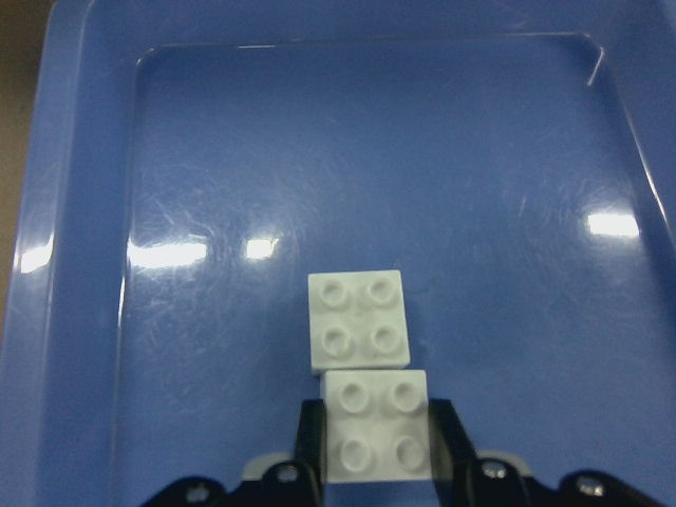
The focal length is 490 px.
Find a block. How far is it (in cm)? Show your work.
Position in the image: (357, 317)
Edges: (355, 271), (360, 367)
Size in the image = sqrt((360 - 355)**2 + (367 - 271)**2) = 96 px
True size ~ 3.2 cm
Distance = focal length * true size / size in the image = 490 * 3.2 / 96 = 16.3 cm
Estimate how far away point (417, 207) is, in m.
0.199
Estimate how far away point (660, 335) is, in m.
0.185
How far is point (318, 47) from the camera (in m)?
0.225
